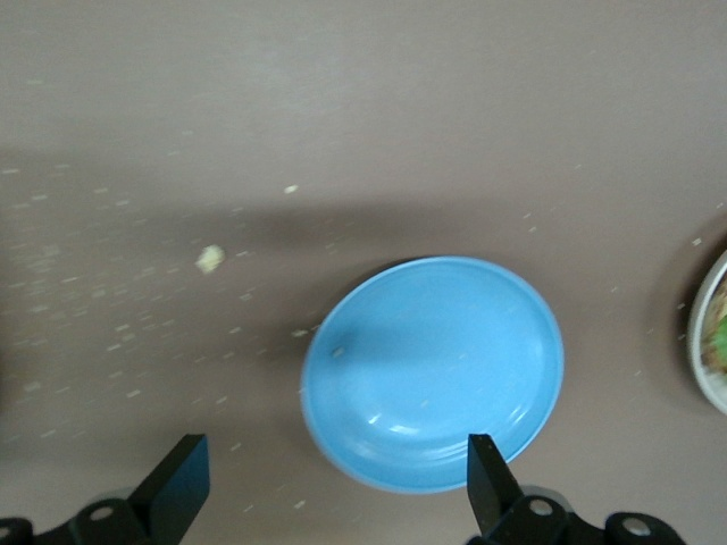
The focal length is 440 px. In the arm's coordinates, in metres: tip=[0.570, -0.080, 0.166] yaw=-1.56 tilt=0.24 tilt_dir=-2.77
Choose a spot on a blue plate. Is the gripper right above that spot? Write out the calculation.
Blue plate: pixel (432, 370)
Where the gripper would land: (332, 290)
Error right in the picture ~ 0.075 m
Error up in the picture ~ -0.069 m
Picture right, in the arm's axes = (cos(yaw), sin(yaw)) = (cos(-1.56), sin(-1.56)) = (0.011, -1.000)
Picture up, in the arm's axes = (-sin(yaw), cos(yaw)) = (1.000, 0.011)
Move = error right * picture right + error up * picture up = 0.075 * (0.011, -1.000) + (-0.069) * (1.000, 0.011) = (-0.068, -0.076) m
Target = tip + move = (0.570, -0.080) + (-0.068, -0.076) = (0.502, -0.156) m
Length of the move = sqrt((-0.068)**2 + (-0.076)**2) = 0.102 m
Lined up (within 0.02 m)? 0.102 >= 0.02, so no
